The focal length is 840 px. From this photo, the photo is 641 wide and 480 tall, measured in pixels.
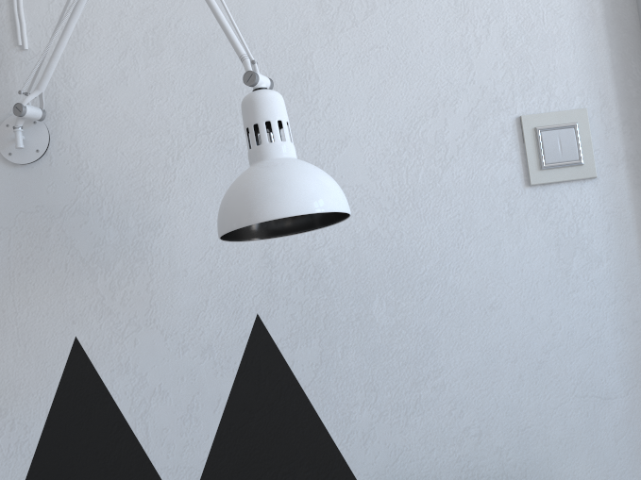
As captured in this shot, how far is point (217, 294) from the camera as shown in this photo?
4.89 ft

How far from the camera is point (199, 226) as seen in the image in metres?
1.50

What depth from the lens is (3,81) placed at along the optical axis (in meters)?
1.54

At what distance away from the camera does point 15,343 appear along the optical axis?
58.9 inches

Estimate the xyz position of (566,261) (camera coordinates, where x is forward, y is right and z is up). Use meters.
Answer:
(1.48, 0.44, -0.04)

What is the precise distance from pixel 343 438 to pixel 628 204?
66cm

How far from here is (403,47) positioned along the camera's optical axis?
1.52 metres

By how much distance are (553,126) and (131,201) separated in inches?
30.2

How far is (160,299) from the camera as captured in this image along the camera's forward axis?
1.49 m

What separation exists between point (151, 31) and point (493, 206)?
69 centimetres

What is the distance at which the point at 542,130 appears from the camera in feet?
4.89

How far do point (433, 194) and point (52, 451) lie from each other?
2.64ft

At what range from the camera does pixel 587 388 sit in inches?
57.2

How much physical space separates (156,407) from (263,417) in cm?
19

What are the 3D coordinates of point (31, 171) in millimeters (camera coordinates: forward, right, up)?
(1523, -513, 122)

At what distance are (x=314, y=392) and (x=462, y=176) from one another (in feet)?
1.53

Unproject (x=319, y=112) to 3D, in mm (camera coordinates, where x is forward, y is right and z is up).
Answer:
(1517, -1, 230)

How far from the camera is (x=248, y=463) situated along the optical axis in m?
1.46
